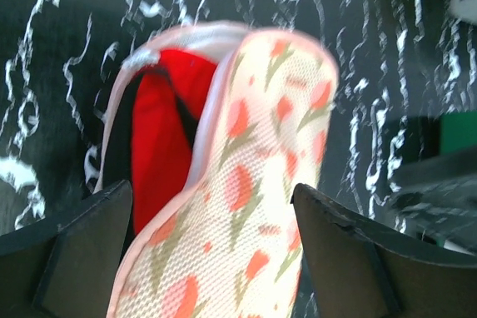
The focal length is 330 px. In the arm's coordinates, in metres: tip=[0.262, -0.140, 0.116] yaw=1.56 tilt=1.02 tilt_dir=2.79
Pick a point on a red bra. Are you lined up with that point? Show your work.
Red bra: pixel (158, 136)
Where the gripper would land if lowered straight down: (170, 182)
Offset right in the image ≈ -0.008 m
Offset up in the image ≈ 0.028 m
Image right, in the arm's axes = (cos(yaw), sin(yaw)) = (cos(1.56), sin(1.56)) = (0.011, 1.000)
Image up, in the arm's axes = (-sin(yaw), cos(yaw)) = (-1.000, 0.011)
Move = offset right × image right + offset up × image up = -0.008 × (0.011, 1.000) + 0.028 × (-1.000, 0.011) = (-0.028, -0.008) m
Goal = tip + move = (0.262, -0.140) + (-0.028, -0.008) = (0.234, -0.148) m
Distance to move = √((-0.028)² + (-0.008)²) = 0.029 m
Lined up (within 0.02 m)? 0.029 ≥ 0.02, so no
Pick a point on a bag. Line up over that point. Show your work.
Bag: pixel (258, 193)
Where the gripper would land if lowered straight down: (170, 182)
Offset right in the image ≈ 0.060 m
Offset up in the image ≈ -0.007 m
Image right, in the arm's axes = (cos(yaw), sin(yaw)) = (cos(1.56), sin(1.56)) = (0.011, 1.000)
Image up, in the arm's axes = (-sin(yaw), cos(yaw)) = (-1.000, 0.011)
Move = offset right × image right + offset up × image up = 0.060 × (0.011, 1.000) + (-0.007) × (-1.000, 0.011) = (0.008, 0.060) m
Goal = tip + move = (0.262, -0.140) + (0.008, 0.060) = (0.270, -0.080) m
Distance to move = √(0.008² + 0.060²) = 0.061 m
Lined up before moving (within 0.02 m)? 0.061 ≥ 0.02, so no
